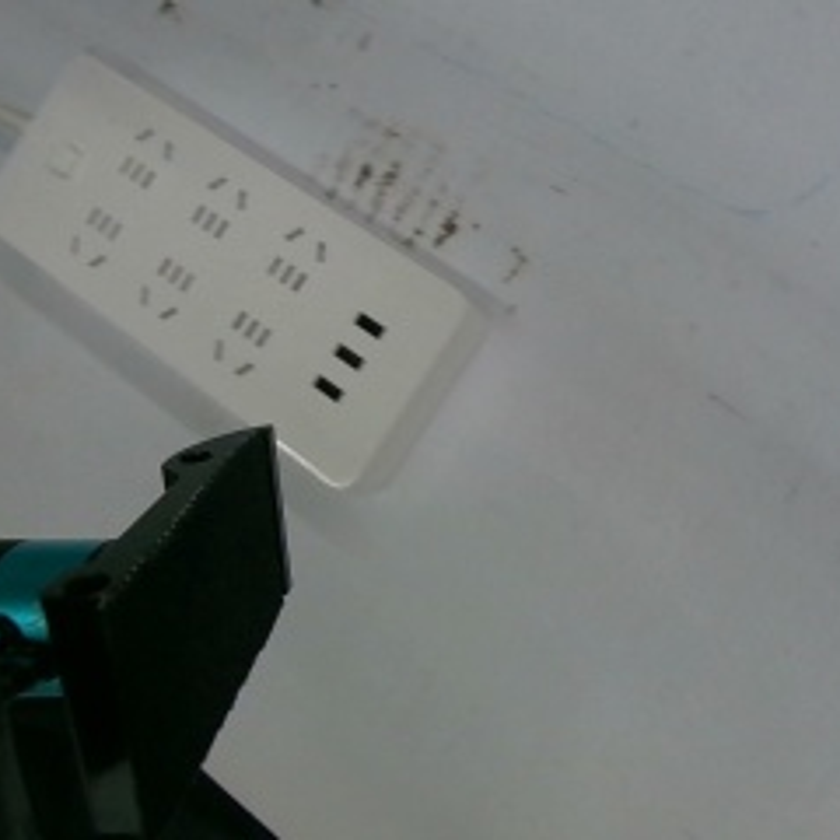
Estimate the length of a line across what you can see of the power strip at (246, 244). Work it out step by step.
Actual size ≈ 8.9 cm
Edge pixels: (164, 363), (294, 176)
Size in pixels = √((294 - 164)² + (363 - 176)²) = 228 px
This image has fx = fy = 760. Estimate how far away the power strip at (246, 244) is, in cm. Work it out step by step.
Distance from the camera = focal length × actual size / size in pixels = 760 × 8.9 / 228 = 29.7 cm
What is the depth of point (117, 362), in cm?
33.5
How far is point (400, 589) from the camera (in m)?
0.297
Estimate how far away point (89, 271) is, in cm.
30.9
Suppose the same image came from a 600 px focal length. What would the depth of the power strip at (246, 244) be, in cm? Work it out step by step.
Distance from the camera = focal length × actual size / size in pixels = 600 × 8.9 / 228 = 23.4 cm
